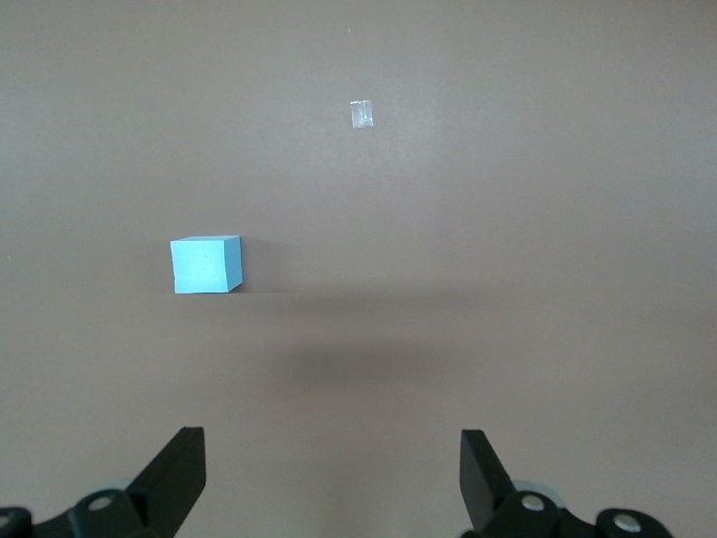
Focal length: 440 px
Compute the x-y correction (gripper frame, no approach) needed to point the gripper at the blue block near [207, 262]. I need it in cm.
Left: 16.4 centimeters, up: 4.6 centimeters
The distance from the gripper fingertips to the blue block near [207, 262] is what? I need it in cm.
Around 37.0 centimeters
